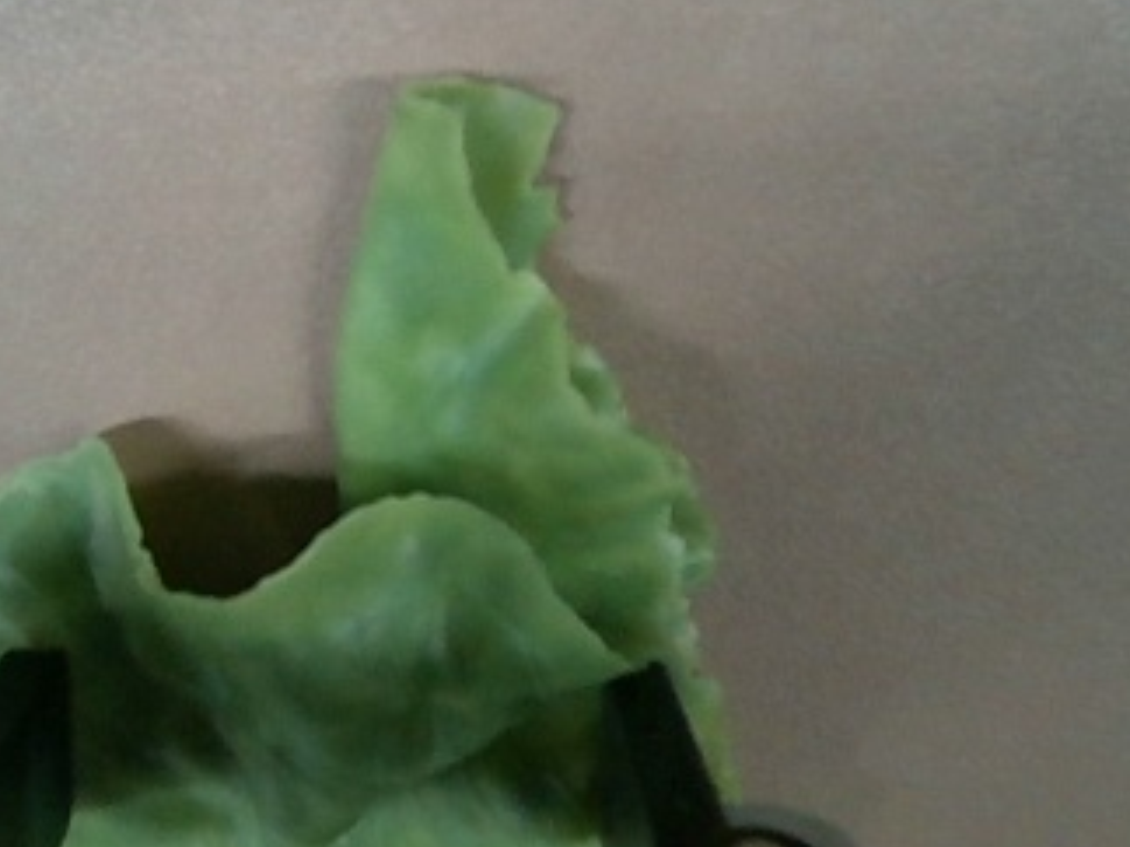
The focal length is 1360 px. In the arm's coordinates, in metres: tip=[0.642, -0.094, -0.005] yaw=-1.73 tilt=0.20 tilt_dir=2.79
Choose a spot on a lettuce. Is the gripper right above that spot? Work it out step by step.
Lettuce: pixel (334, 691)
Spot straight below the gripper: (331, 758)
Gap right in the picture ≈ 0.004 m
Gap up in the picture ≈ 0.026 m
Picture right, in the arm's axes = (cos(yaw), sin(yaw)) = (cos(-1.73), sin(-1.73)) = (-0.159, -0.987)
Picture up, in the arm's axes = (-sin(yaw), cos(yaw)) = (0.987, -0.159)
Move = gap right × picture right + gap up × picture up = 0.004 × (-0.159, -0.987) + 0.026 × (0.987, -0.159) = (0.025, -0.008) m
New position = tip + move = (0.642, -0.094) + (0.025, -0.008) = (0.667, -0.102) m
Length of the move = √(0.025² + (-0.008)²) = 0.026 m
Lined up (within 0.02 m)? 0.026 ≥ 0.02, so no
